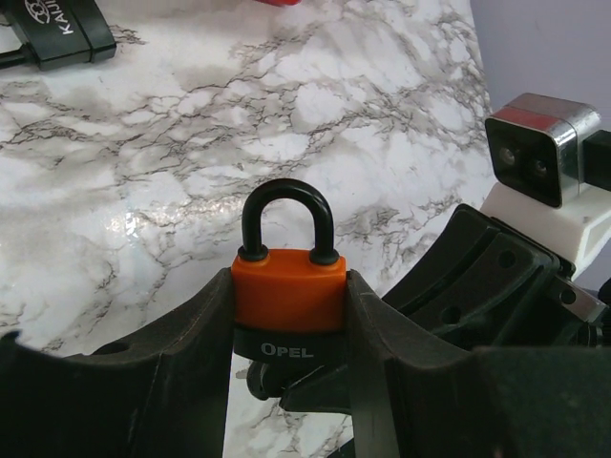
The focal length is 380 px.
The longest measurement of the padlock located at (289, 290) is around 66 millimeters.
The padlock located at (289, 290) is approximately 40 millimeters in width.
